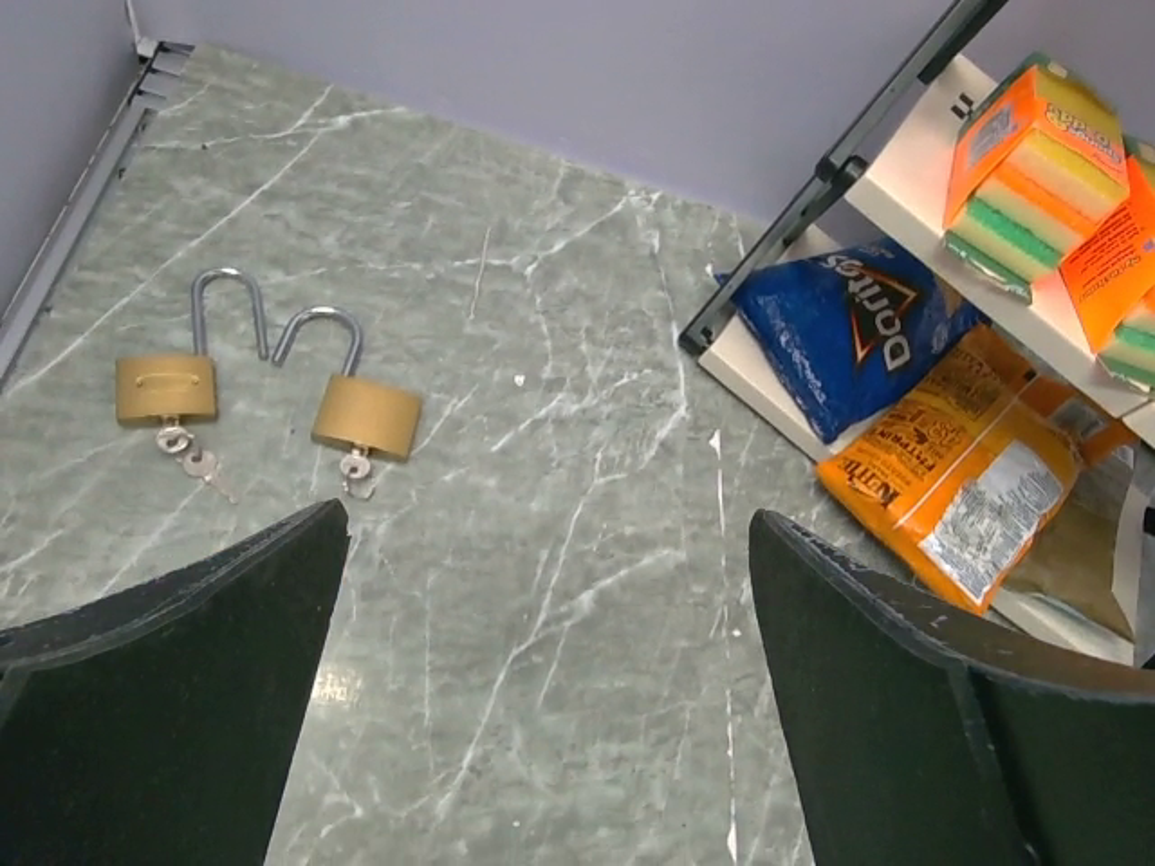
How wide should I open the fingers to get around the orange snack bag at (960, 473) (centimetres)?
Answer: Best guess: 15.2 cm.
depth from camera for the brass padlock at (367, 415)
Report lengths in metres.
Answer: Roughly 0.495 m.
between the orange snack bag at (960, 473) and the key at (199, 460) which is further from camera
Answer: The more distant is the orange snack bag.
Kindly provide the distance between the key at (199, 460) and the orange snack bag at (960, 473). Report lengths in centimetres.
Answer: Around 58.2 cm, point to point.
